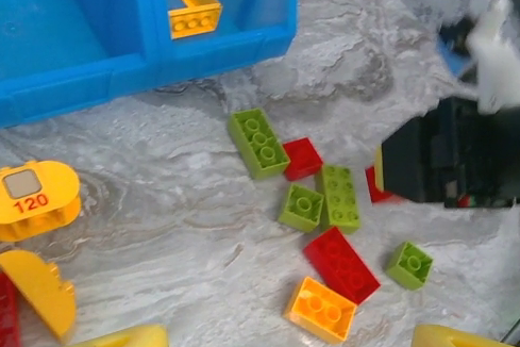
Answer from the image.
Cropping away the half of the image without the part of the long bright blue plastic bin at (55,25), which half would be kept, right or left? left
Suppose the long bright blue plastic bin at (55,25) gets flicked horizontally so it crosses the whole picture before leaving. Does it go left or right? right
